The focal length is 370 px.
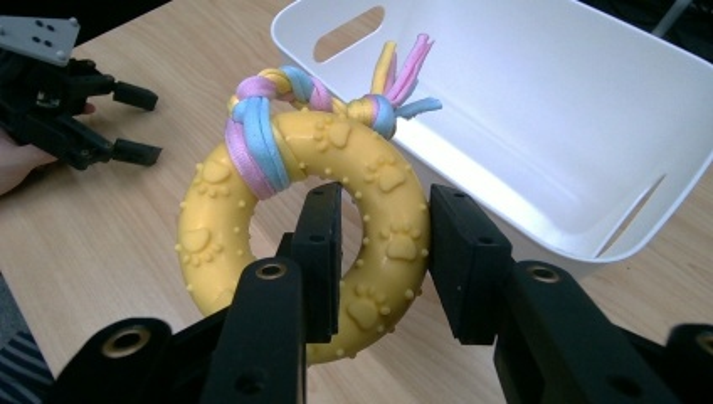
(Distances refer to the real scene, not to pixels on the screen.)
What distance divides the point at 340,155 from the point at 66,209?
37.5cm

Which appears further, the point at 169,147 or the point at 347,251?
the point at 169,147

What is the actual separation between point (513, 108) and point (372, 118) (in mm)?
253

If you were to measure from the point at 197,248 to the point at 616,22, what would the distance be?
28.9 centimetres

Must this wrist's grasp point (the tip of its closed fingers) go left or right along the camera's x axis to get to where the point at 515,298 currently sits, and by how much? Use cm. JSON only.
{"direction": "right", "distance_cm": 2.1}

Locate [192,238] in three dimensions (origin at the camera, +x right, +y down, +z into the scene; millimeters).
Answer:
(-42, 9, 94)

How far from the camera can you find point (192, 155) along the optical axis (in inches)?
14.98

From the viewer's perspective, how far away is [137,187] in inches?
14.22

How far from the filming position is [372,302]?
92mm

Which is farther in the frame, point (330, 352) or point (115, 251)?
point (115, 251)

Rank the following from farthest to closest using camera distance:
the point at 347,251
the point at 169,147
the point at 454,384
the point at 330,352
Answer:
the point at 169,147
the point at 347,251
the point at 454,384
the point at 330,352

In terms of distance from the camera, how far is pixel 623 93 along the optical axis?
0.260m

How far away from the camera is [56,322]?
29.5 cm

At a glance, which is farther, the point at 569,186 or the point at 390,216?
the point at 569,186

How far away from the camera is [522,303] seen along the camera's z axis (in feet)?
0.213

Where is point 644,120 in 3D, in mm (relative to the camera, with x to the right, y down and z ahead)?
(205, -58, 257)

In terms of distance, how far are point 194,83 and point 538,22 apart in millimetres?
369

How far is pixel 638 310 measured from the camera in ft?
0.945

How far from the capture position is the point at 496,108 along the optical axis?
1.139 ft

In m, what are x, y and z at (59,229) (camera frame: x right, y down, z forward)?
(-0.277, 0.026, 0.339)

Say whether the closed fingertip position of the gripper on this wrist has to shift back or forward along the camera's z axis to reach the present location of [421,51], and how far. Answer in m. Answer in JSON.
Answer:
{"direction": "forward", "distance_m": 0.042}

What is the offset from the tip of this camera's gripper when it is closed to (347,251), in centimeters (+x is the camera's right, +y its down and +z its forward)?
(-1.6, 3.7, 20.8)

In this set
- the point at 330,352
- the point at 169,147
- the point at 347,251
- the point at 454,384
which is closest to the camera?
the point at 330,352

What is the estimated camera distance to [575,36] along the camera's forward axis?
263 mm

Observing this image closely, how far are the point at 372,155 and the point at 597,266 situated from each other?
13.8cm

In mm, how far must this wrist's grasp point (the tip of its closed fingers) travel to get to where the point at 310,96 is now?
60

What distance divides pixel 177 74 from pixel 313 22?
0.250m
